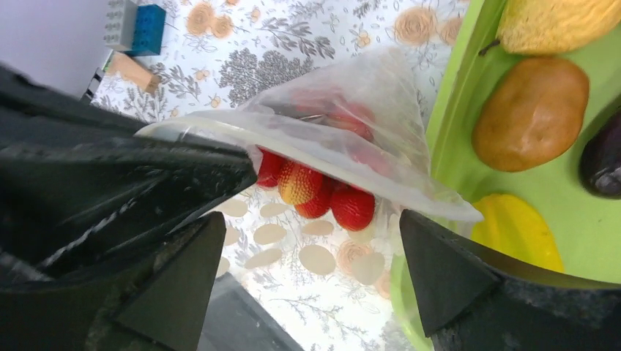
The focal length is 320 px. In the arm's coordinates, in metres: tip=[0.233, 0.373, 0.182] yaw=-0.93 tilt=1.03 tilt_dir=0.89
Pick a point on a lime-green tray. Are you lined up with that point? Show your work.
Lime-green tray: at (583, 216)
Where the gripper would land if lowered straight down: (366, 215)
Offset right in the image ≈ 0.159 m
Offset up in the image ≈ -0.003 m
Image right, in the arm's axes = (cos(yaw), sin(yaw)) = (cos(-0.93), sin(-0.93)) = (0.598, -0.802)
Image up, in the arm's axes = (-sin(yaw), cos(yaw)) = (0.802, 0.598)
Move = offset right × image right + offset up × image up = 0.159 × (0.598, -0.802) + (-0.003) × (0.802, 0.598) = (0.093, -0.129) m
Target = tip + move = (0.233, 0.373) + (0.093, -0.129) = (0.326, 0.244) m
Length of the move = √(0.093² + (-0.129)²) = 0.159 m
Lined up (within 0.02 m)? 0.159 ≥ 0.02, so no
